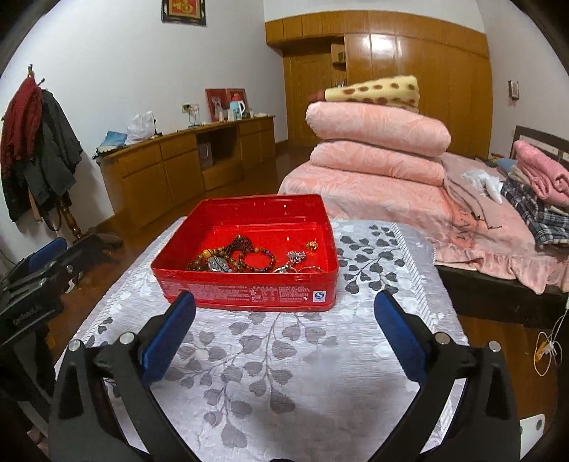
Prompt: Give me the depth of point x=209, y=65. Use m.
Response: 1.92m

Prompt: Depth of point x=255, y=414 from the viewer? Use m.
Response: 0.16m

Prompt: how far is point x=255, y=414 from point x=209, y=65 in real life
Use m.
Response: 2.94m

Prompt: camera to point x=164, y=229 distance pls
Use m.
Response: 1.46m

